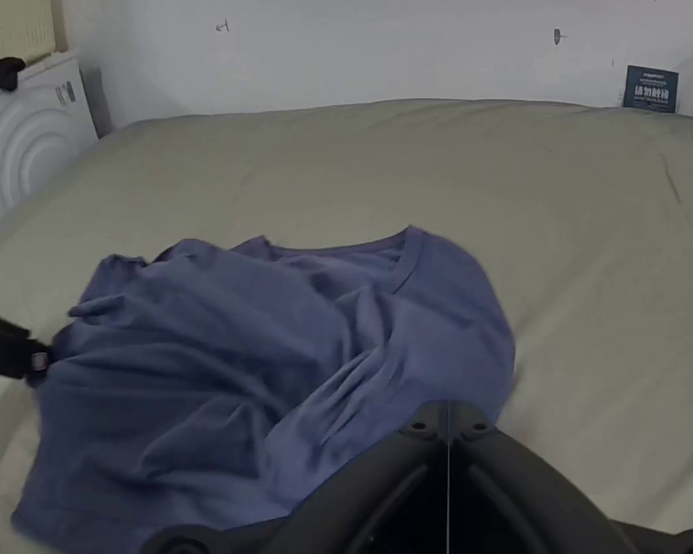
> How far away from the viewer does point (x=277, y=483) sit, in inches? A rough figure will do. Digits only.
9
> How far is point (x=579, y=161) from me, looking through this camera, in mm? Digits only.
515
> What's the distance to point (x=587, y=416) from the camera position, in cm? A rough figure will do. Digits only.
23
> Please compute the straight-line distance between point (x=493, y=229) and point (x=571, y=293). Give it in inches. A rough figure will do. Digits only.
5
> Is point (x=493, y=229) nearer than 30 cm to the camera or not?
no
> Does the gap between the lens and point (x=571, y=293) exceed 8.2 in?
yes
